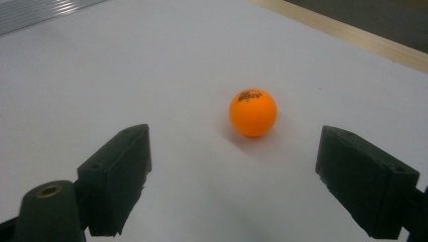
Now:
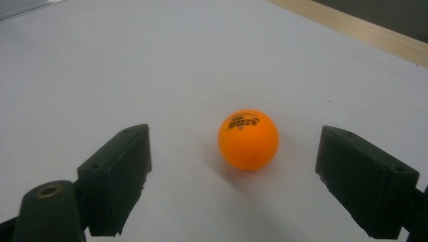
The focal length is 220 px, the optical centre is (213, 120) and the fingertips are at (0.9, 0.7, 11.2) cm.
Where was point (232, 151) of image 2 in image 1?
[241, 119]
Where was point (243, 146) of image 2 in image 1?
[250, 114]
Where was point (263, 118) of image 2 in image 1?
[265, 94]
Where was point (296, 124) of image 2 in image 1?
[292, 106]
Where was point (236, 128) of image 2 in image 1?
[244, 100]
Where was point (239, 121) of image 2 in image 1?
[246, 96]
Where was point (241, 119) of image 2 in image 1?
[248, 94]
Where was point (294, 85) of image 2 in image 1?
[290, 76]
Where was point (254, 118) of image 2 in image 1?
[258, 93]
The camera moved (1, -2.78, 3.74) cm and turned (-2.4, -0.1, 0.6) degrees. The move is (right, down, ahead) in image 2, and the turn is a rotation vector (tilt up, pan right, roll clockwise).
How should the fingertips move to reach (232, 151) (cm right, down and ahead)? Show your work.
In image 1: (241, 119)
Lens distortion: small
Without the rotation = (241, 119) rotated by (2.4, 0.1, -0.6) degrees = (241, 109)
Shift in y = 109 - 151 = -42 px
Pixels from centre = 109 - 120 = -11 px
Depth = (focal length * move down - pixels from centre * move ahead) / shift = (220 * (-2.78) - (-11) * 3.74) / (-42) = (-611.6 - (-41.14)) / (-42) = -570.46 / (-42) = 13.6 cm
Right of the camera = (x - centre x) * depth / focal length = (232 - 213) * 13.6 / 220 = 1.2 cm
Down from the camera = (y - centre y) * depth / focal length = (151 - 120) * 13.6 / 220 = 1.9 cm
From the fingertips = (right, down, depth) - fingertips = (1.2, 1.9, 13.6) - (0.9, 0.7, 11.2) = (0.3, 1.2, 2.4) cm
Is that point where the fingertips would close? no
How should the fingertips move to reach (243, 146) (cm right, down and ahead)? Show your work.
In image 1: (250, 114)
Lens distortion: small
Without the rotation = (250, 114) rotated by (2.4, 0.1, -0.6) degrees = (250, 104)
Shift in y = 104 - 146 = -42 px
Pixels from centre = 104 - 120 = -16 px
Depth = (focal length * move down - pixels from centre * move ahead) / shift = (220 * (-2.78) - (-16) * 3.74) / (-42) = (-611.6 - (-59.84)) / (-42) = -551.76 / (-42) = 13.1 cm
Right of the camera = (x - centre x) * depth / focal length = (243 - 213) * 13.1 / 220 = 1.8 cm
Down from the camera = (y - centre y) * depth / focal length = (146 - 120) * 13.1 / 220 = 1.5 cm
From the fingertips = (right, down, depth) - fingertips = (1.8, 1.5, 13.1) - (0.9, 0.7, 11.2) = (0.9, 0.8, 1.9) cm
Is that point where the fingertips would close? maybe
